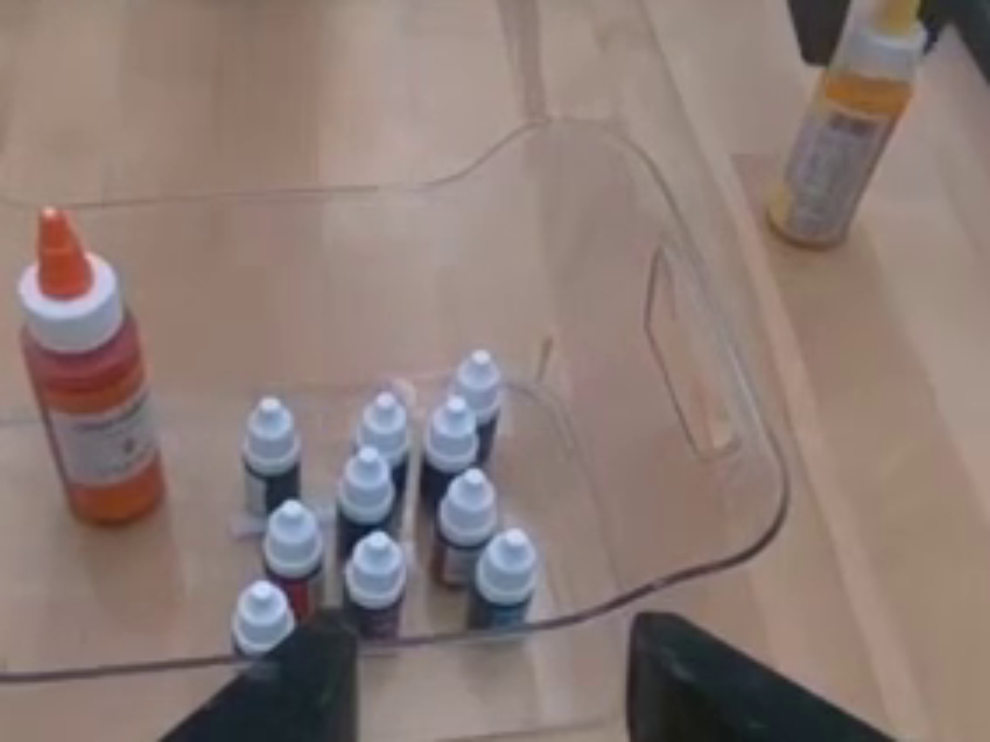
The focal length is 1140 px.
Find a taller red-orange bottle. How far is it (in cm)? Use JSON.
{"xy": [89, 372], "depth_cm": 33.0}
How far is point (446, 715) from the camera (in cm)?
35.7
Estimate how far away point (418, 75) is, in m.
0.56
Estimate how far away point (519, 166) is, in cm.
52.3
